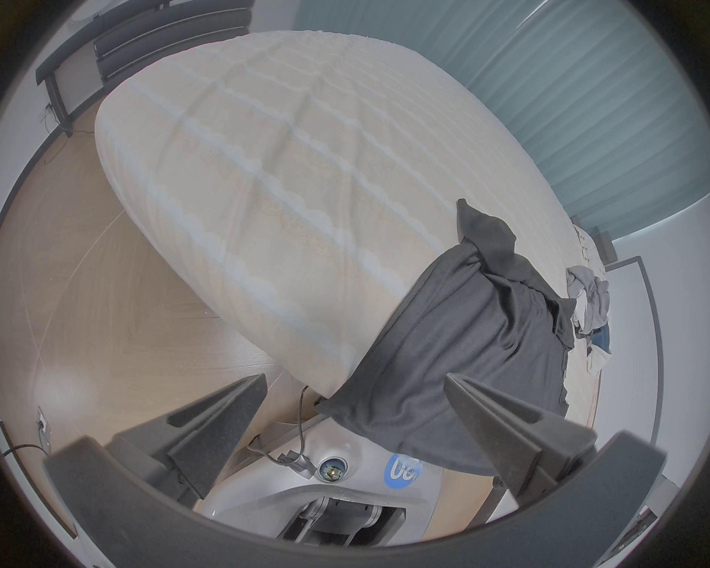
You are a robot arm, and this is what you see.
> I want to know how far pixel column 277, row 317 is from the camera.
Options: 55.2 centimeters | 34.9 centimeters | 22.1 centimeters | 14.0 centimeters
14.0 centimeters
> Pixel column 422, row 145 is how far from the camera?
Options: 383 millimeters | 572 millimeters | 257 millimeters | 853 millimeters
257 millimeters
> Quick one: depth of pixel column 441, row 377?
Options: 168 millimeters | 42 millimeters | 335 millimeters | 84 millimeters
168 millimeters
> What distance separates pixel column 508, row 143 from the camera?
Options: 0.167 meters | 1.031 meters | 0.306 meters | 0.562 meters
0.562 meters
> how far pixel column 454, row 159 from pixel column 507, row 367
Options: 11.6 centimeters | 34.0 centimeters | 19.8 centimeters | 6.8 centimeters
34.0 centimeters
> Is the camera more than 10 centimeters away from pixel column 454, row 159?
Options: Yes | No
Yes
